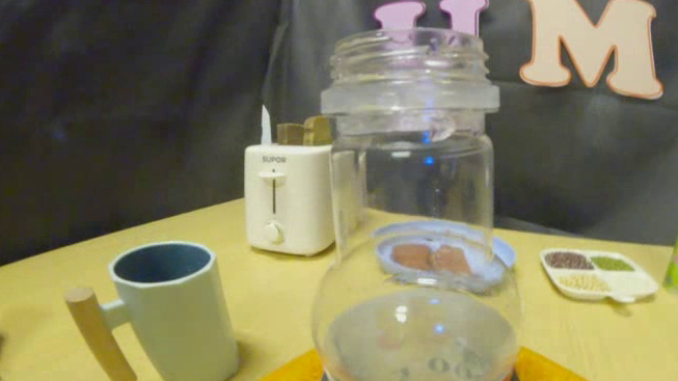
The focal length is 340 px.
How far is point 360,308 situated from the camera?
8.1 cm

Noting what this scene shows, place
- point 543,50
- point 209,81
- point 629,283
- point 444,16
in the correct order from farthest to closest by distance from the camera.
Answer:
point 209,81 → point 444,16 → point 543,50 → point 629,283

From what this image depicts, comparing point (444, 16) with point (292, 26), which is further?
point (292, 26)

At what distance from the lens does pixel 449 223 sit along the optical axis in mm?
76

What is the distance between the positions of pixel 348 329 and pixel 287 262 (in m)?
0.402

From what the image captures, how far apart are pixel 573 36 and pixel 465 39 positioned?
81.3 centimetres

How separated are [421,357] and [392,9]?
1.040 metres

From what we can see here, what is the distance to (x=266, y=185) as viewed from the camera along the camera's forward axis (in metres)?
0.479

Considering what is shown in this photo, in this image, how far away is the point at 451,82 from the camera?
7.1 cm

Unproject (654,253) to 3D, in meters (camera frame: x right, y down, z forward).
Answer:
(0.542, 0.124, 0.396)

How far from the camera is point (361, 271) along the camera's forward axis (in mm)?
84

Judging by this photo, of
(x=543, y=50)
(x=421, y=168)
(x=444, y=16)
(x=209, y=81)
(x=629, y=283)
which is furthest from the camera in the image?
(x=209, y=81)

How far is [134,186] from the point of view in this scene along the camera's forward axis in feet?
2.542

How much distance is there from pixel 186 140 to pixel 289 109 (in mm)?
356

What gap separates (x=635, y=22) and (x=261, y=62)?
111.5 cm

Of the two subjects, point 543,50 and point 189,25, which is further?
point 189,25

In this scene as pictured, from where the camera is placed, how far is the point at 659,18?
43.2 centimetres

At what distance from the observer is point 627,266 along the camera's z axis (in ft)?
1.148

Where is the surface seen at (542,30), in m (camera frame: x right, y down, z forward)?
(0.454, -0.460, 0.629)

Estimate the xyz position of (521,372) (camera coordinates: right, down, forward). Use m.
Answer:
(0.062, 0.076, 0.093)

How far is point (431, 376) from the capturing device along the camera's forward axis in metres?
0.071

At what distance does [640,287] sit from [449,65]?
441 mm
